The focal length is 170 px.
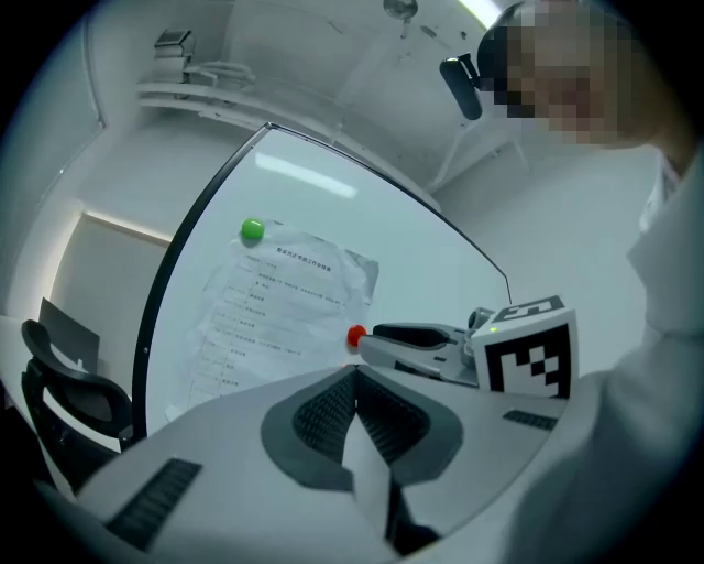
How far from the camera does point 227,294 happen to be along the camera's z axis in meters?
0.163

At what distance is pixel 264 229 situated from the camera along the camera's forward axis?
0.203 m

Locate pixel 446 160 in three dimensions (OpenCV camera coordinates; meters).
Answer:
(1.058, -1.377, 1.484)

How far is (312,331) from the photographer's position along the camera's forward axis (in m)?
0.200

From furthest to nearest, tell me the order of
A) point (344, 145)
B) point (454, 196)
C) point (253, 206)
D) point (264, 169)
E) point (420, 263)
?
point (454, 196) → point (344, 145) → point (420, 263) → point (264, 169) → point (253, 206)

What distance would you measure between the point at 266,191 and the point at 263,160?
7.8 centimetres

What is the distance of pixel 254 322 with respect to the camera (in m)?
0.171

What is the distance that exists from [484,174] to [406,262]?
2460 mm

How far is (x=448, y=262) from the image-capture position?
1.345 feet

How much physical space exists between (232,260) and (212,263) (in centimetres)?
2.4

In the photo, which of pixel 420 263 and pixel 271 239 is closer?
pixel 271 239

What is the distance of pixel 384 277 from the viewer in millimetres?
283

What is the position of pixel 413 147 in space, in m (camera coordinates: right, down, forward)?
(0.814, -1.811, 1.796)

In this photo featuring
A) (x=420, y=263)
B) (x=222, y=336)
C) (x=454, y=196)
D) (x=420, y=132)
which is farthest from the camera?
(x=454, y=196)

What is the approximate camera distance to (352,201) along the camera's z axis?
0.987ft

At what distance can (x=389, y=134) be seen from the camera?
1.700 m

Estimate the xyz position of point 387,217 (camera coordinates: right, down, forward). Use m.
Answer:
(0.075, -0.138, 0.337)

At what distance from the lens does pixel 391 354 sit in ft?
0.461

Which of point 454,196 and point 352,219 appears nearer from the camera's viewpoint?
point 352,219

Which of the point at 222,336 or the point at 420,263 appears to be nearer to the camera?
the point at 222,336

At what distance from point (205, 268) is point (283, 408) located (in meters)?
0.189

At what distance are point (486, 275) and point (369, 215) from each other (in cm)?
57.1

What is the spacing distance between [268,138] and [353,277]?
33.0 cm
